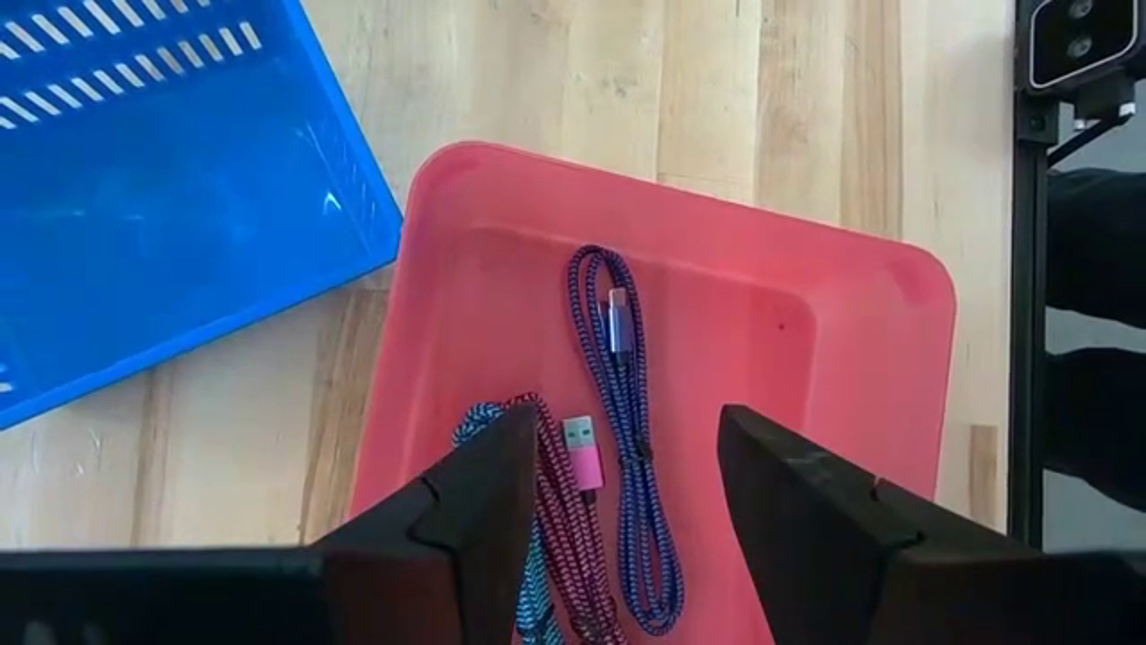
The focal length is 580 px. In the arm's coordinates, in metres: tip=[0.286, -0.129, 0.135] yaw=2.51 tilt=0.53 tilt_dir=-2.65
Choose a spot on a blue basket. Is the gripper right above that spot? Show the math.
Blue basket: pixel (197, 203)
Spot straight below the gripper: (526, 414)
Offset right in the image ≈ -0.124 m
Offset up in the image ≈ 0.079 m
Image right, in the arm's axes = (cos(yaw), sin(yaw)) = (cos(2.51), sin(2.51)) = (-0.807, 0.590)
Image up, in the arm's axes = (-sin(yaw), cos(yaw)) = (-0.590, -0.807)
Move = offset right * image right + offset up * image up = -0.124 * (-0.807, 0.590) + 0.079 * (-0.590, -0.807) = (0.053, -0.137) m
Target = tip + move = (0.286, -0.129) + (0.053, -0.137) = (0.339, -0.266) m
Length of the move = sqrt(0.053^2 + (-0.137)^2) = 0.147 m
Lined up (within 0.02 m)? 0.147 >= 0.02, so no
